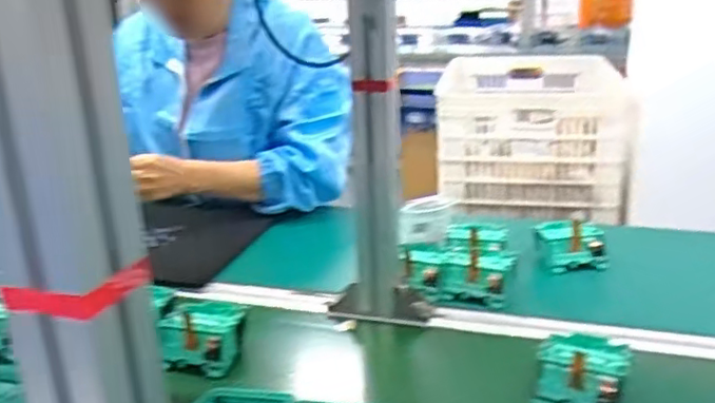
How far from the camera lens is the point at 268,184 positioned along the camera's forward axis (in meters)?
1.007

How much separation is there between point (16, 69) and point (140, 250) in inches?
3.45

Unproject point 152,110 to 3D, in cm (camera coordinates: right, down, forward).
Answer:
(-33.2, -14.8, 107.8)

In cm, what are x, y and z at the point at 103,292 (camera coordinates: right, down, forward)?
(-9.8, 3.5, 25.7)

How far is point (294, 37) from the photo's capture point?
1.028 metres

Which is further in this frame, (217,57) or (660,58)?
(660,58)

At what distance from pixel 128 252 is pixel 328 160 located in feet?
2.396

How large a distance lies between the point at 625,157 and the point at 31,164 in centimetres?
156.0

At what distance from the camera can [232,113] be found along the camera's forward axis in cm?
102.0

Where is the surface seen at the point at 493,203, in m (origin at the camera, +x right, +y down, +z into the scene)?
(0.336, 0.004, 1.649)

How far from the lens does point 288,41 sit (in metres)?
1.025

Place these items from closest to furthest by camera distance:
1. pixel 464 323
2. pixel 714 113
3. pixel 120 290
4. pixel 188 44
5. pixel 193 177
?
1. pixel 120 290
2. pixel 464 323
3. pixel 193 177
4. pixel 188 44
5. pixel 714 113

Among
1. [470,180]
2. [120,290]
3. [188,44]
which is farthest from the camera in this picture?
[470,180]

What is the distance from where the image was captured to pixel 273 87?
1017 mm

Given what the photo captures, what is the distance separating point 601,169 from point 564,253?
918 mm

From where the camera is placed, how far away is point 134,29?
1095mm

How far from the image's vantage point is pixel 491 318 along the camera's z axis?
724 mm

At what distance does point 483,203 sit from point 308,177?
0.768 m

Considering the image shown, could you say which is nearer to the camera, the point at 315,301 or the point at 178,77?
the point at 315,301

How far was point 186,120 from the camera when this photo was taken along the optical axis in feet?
3.399

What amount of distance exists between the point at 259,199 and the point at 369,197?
1.200 ft

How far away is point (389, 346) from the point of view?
0.741m

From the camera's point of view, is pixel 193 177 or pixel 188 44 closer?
pixel 193 177
